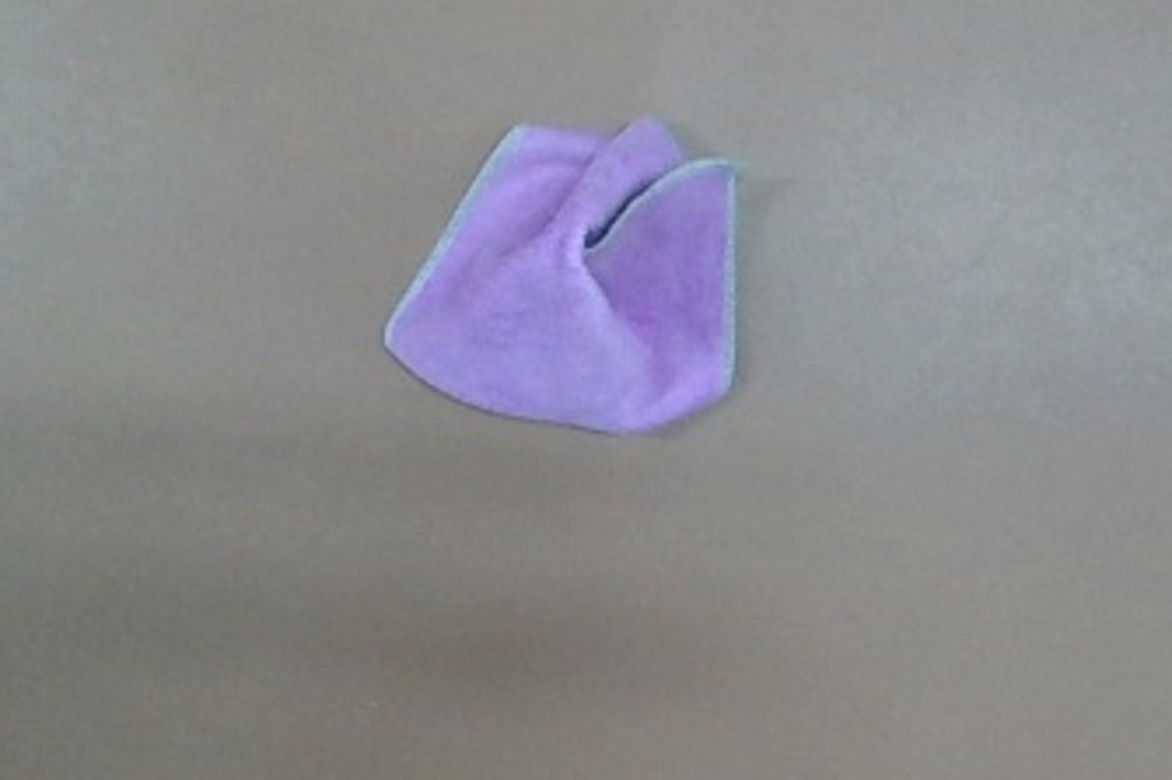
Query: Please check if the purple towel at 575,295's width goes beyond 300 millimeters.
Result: No
